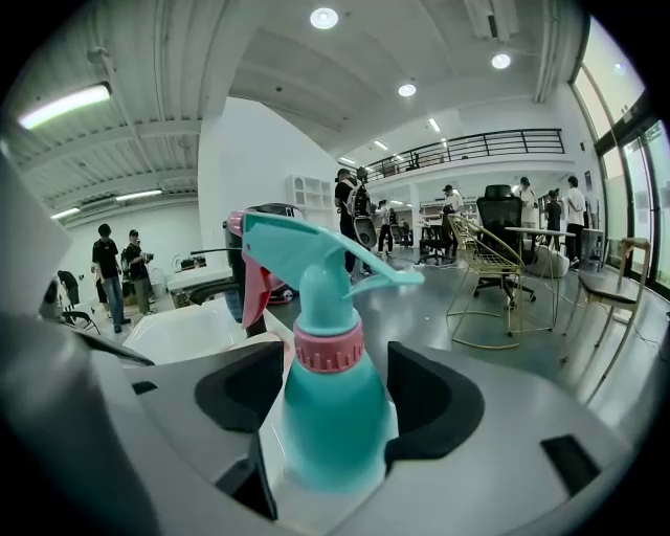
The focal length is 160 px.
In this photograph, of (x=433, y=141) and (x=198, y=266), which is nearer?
(x=198, y=266)

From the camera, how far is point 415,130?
3.798m

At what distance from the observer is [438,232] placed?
2798 millimetres

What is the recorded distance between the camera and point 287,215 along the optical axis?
1.591 m

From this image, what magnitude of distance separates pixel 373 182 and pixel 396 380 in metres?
6.339

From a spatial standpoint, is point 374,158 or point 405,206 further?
point 374,158

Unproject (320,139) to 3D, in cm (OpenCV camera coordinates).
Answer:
(-46.2, -447.5, 474.3)

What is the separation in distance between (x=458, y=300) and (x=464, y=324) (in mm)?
401

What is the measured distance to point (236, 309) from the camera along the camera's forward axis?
0.332 meters

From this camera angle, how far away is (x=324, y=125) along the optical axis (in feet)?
14.827

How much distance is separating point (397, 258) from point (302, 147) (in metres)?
3.161

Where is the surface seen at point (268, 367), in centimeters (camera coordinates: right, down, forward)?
(-3.2, 5.0, 6.6)

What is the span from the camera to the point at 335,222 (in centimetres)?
336.3

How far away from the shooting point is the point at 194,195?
3219 millimetres

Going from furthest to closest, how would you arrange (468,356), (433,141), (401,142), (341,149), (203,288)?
(341,149) → (401,142) → (433,141) → (468,356) → (203,288)

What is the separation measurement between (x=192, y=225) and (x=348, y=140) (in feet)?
19.402

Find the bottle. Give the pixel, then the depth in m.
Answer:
[325, 408], 0.055 m

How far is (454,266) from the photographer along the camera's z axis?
229.4cm
